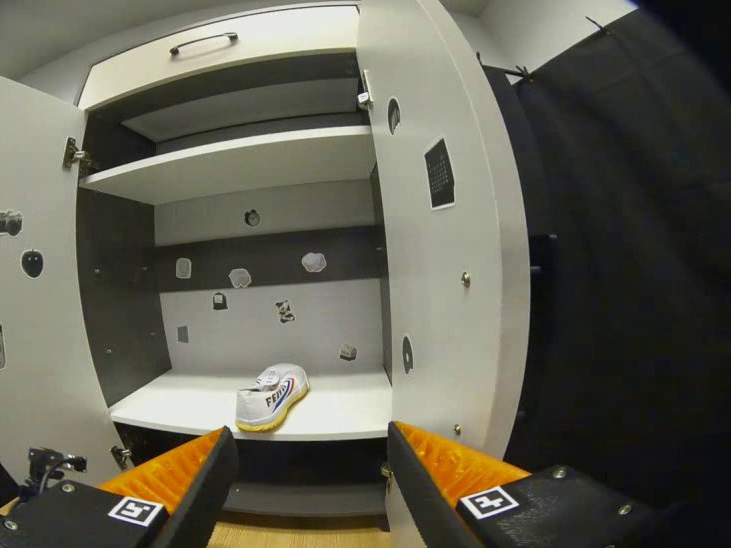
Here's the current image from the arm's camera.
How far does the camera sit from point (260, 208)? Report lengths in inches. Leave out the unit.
23.7
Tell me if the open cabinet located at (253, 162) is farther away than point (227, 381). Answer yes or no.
no
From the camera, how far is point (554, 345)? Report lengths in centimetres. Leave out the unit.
82.4
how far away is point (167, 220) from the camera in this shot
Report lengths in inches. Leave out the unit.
22.7
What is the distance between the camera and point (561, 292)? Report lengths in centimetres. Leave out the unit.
83.9
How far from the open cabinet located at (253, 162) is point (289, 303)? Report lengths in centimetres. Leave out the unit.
32.1
